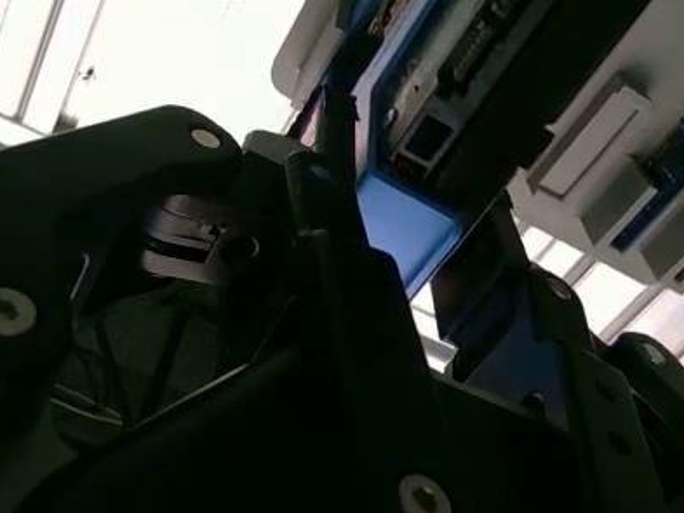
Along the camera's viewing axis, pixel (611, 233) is 28.1 cm out.
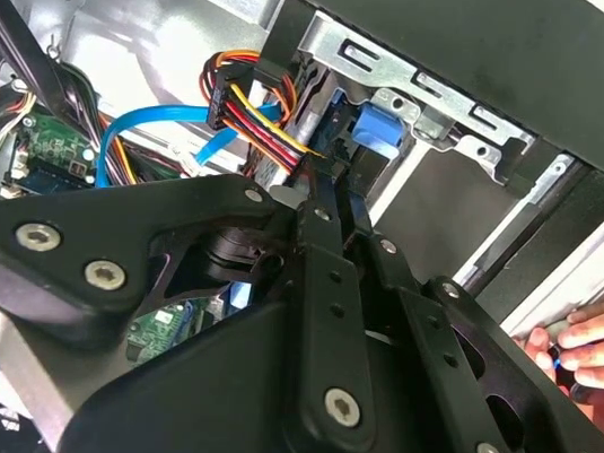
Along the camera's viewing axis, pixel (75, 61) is 28.9 cm out.
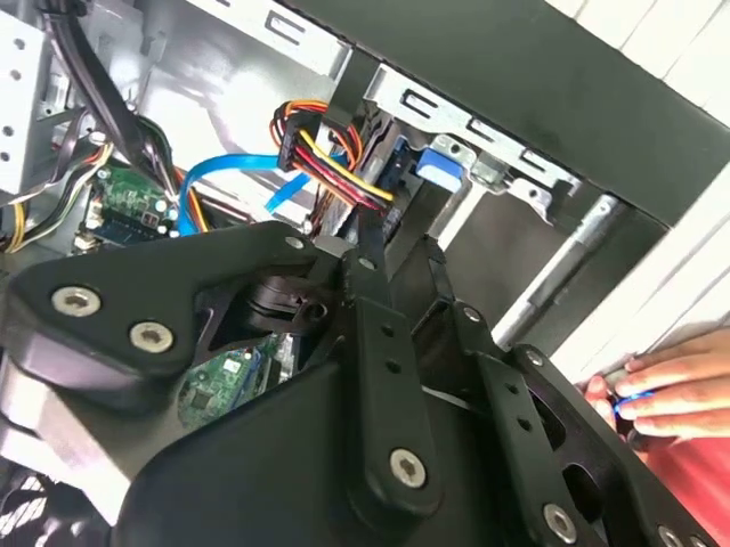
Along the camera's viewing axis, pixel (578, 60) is 13.7 cm out.
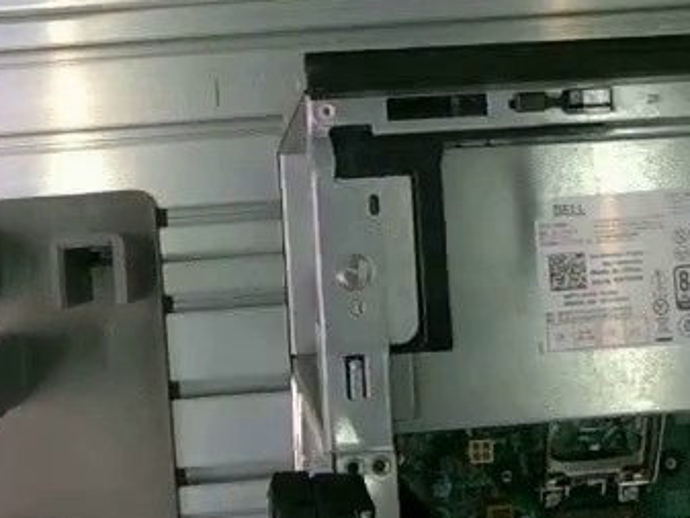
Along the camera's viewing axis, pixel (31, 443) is 35.8 cm out.
